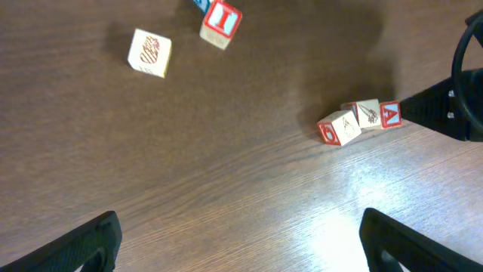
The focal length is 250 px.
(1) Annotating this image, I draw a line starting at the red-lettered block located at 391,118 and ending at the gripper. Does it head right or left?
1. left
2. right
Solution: 1
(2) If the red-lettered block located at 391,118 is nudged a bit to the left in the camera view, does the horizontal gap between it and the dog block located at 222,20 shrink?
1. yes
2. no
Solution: 1
